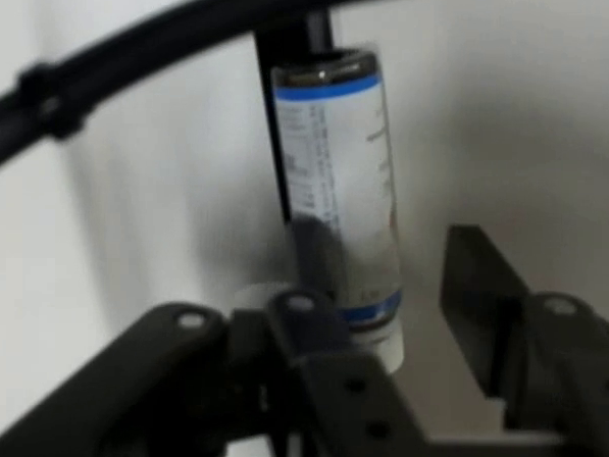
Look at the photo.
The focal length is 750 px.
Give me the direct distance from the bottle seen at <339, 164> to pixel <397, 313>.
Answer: 4.5 cm
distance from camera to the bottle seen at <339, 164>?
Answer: 17.0 cm
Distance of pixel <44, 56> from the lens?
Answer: 18.2 cm
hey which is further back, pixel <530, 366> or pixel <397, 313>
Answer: pixel <397, 313>
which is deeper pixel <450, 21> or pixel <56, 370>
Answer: pixel <56, 370>
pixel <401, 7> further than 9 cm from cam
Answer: yep
